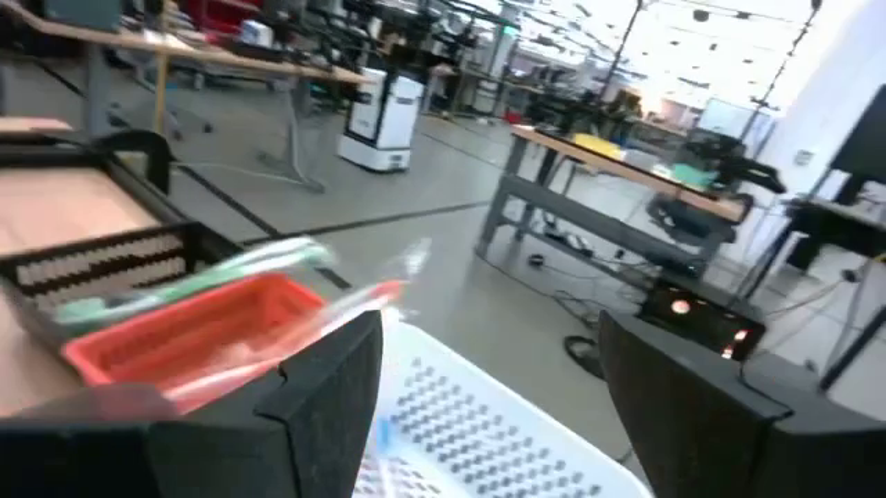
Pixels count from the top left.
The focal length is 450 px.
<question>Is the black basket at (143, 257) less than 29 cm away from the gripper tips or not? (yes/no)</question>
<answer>no</answer>
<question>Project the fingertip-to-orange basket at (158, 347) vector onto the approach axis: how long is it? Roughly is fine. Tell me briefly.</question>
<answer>15 cm in the pointing direction.</answer>
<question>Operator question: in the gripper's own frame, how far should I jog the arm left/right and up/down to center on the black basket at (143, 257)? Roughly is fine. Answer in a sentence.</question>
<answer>Shift 27 cm to the left and 8 cm down.</answer>
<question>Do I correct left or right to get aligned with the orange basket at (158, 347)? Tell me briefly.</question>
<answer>Left, that's it.</answer>
